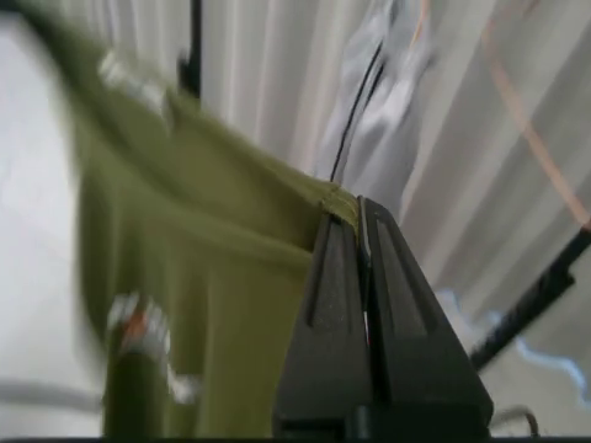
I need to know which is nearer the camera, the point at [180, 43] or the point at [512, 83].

point at [512, 83]

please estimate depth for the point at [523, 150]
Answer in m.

0.98

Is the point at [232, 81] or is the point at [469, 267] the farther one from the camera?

point at [232, 81]

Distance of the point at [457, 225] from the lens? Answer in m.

1.20

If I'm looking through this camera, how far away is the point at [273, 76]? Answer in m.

1.36

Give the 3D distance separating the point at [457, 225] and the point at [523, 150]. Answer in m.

0.30

